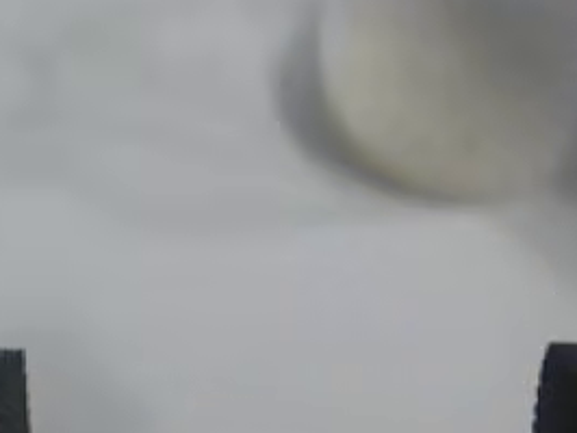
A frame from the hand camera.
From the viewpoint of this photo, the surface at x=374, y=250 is 8.8 inches away.
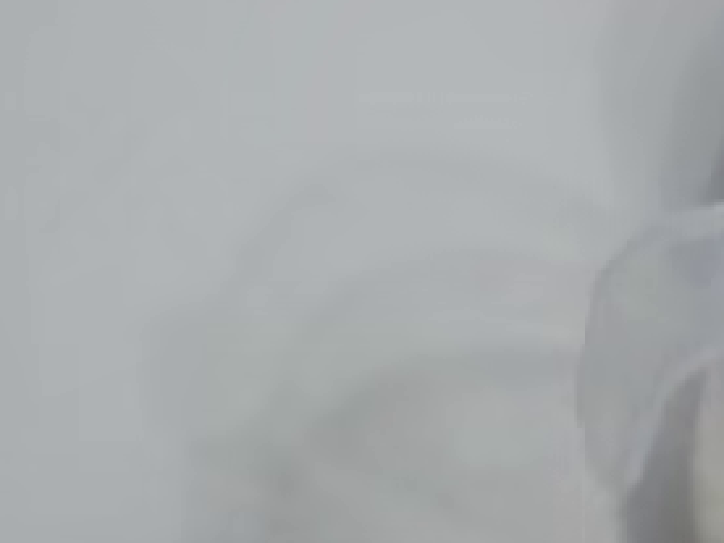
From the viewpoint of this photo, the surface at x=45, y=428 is 8.2 inches away.
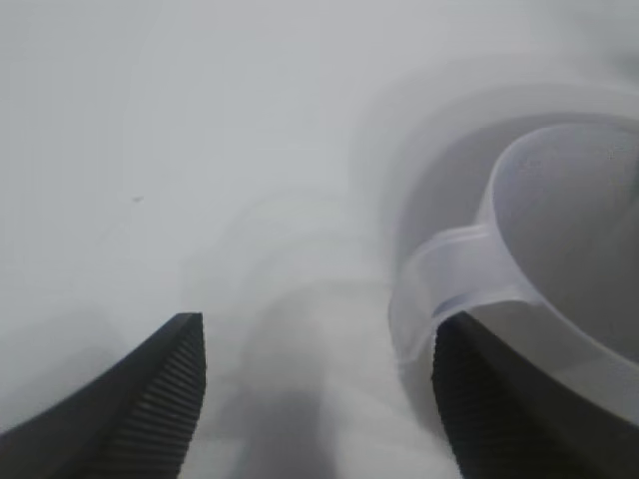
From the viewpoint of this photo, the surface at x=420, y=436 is 6.3 inches away.
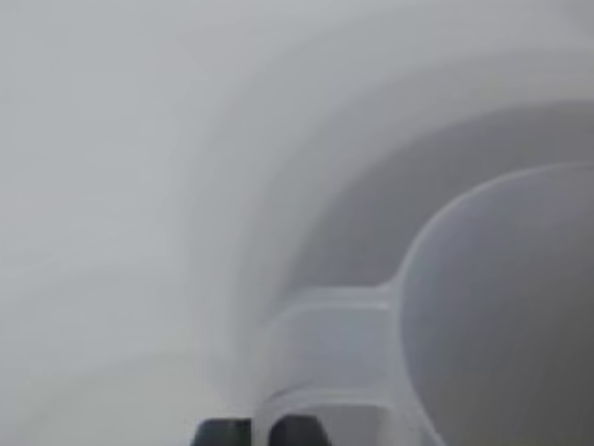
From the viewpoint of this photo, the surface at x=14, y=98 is 10.4 inches away.
